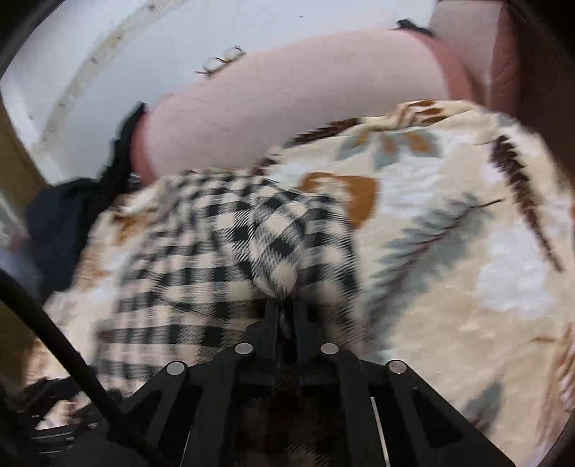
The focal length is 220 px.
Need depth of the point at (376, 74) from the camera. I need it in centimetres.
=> 26.9 cm.
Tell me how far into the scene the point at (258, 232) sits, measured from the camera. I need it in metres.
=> 0.150 m.
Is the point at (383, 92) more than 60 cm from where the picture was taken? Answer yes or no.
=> No.
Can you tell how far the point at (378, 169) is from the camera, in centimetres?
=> 25.8 cm.
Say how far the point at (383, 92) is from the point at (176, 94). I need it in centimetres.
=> 42.9 cm.
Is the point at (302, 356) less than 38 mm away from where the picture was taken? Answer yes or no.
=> No.
